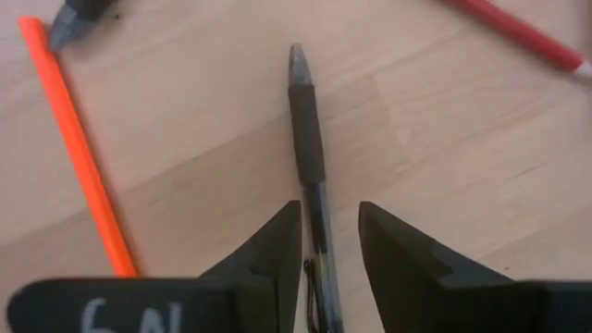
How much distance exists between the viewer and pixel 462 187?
133 millimetres

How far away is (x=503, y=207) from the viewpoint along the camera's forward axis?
0.14m

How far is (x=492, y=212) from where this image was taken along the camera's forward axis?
13.5cm

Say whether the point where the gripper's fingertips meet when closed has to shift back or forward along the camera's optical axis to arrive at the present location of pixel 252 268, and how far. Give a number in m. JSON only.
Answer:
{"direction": "back", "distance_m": 0.049}

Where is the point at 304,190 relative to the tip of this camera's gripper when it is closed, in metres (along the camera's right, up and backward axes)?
(-0.007, 0.008, -0.017)

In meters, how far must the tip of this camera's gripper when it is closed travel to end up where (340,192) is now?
0.03

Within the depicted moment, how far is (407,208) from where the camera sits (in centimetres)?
13.3

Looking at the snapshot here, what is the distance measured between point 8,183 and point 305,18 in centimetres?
14.5

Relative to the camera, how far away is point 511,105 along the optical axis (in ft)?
0.43

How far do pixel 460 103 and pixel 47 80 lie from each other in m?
0.17

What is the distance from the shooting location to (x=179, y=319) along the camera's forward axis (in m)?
0.04

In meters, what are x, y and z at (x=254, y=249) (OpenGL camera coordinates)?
(-0.010, -0.019, -0.067)

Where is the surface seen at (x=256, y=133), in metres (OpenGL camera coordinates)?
(-0.017, 0.014, -0.128)

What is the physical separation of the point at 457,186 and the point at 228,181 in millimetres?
101

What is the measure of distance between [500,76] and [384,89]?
0.168ft

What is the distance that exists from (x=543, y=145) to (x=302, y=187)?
109mm

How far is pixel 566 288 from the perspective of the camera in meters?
0.03

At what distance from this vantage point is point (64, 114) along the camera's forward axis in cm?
11.9

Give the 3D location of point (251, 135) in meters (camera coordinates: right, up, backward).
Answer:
(-0.020, 0.013, -0.128)

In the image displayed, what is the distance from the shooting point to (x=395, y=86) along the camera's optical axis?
12.7 cm

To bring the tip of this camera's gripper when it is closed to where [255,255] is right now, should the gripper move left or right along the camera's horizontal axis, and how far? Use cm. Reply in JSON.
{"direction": "left", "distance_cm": 1.9}

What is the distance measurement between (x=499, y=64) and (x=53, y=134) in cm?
19.3
